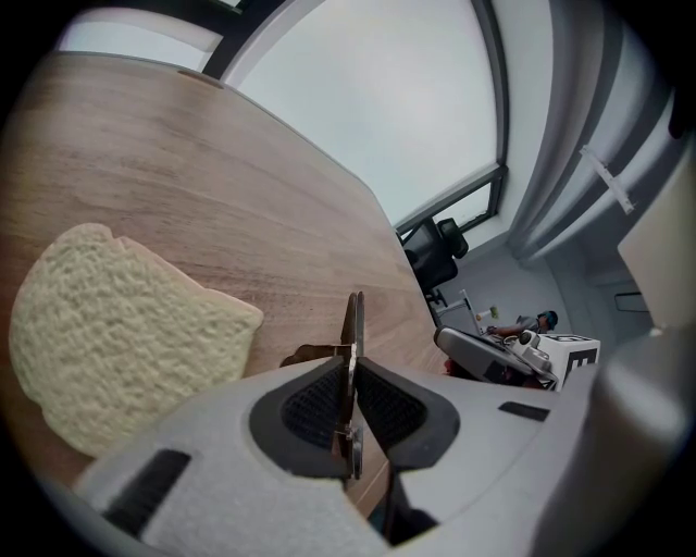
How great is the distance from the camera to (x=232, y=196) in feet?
0.426

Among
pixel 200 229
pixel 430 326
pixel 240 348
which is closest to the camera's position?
pixel 240 348

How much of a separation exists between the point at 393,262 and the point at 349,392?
0.352m

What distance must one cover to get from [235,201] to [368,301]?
201mm

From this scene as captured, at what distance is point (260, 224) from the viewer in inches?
5.70

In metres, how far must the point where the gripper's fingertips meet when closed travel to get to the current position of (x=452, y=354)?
0.112

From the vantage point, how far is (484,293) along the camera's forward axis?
2.467 metres

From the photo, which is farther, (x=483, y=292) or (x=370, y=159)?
(x=483, y=292)

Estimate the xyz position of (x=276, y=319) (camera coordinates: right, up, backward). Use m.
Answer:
(-0.056, -0.033, -0.119)

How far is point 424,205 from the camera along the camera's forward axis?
140.6cm

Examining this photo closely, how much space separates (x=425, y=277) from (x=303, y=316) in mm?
1290

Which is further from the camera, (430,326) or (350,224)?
(430,326)

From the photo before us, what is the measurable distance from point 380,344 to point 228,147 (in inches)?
12.80

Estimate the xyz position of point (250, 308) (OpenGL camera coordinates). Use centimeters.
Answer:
(-5.9, -1.9, -9.0)

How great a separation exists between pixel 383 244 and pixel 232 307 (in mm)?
380

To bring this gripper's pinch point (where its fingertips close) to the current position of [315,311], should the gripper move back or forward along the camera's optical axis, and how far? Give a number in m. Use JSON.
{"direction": "forward", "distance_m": 0.043}

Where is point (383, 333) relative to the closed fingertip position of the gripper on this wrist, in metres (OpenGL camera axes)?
(0.042, -0.028, -0.117)

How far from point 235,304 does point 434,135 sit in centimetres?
127.5

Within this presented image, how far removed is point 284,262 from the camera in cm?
14.9

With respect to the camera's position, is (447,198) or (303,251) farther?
(447,198)

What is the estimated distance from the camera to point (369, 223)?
404mm

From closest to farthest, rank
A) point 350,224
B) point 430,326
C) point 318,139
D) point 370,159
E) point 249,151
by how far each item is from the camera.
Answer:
point 249,151 → point 350,224 → point 430,326 → point 318,139 → point 370,159

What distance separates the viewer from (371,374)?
0.090 meters

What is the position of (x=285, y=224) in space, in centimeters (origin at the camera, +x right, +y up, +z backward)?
(-7.1, 5.9, -17.2)

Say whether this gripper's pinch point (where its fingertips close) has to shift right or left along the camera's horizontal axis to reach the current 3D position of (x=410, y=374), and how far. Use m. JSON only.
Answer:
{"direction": "right", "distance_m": 0.026}

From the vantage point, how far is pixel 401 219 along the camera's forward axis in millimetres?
1558

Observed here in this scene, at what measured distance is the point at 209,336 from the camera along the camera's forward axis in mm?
65
